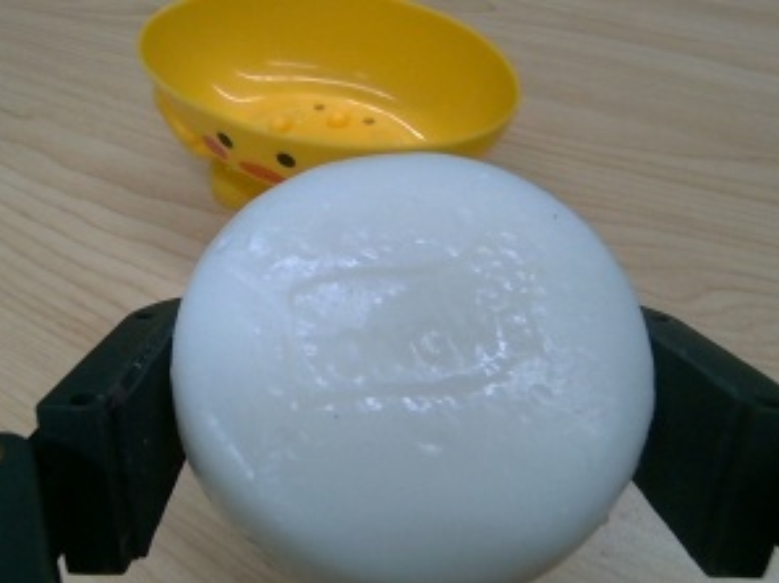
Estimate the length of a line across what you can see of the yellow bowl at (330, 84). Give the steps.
True span ≈ 10.4 cm
Edges: (163, 114), (490, 44)
Span in pixels = √((490 - 163)² + (114 - 44)²) = 334 px
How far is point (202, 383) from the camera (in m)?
0.076
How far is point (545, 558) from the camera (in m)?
0.068
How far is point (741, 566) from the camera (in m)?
0.071
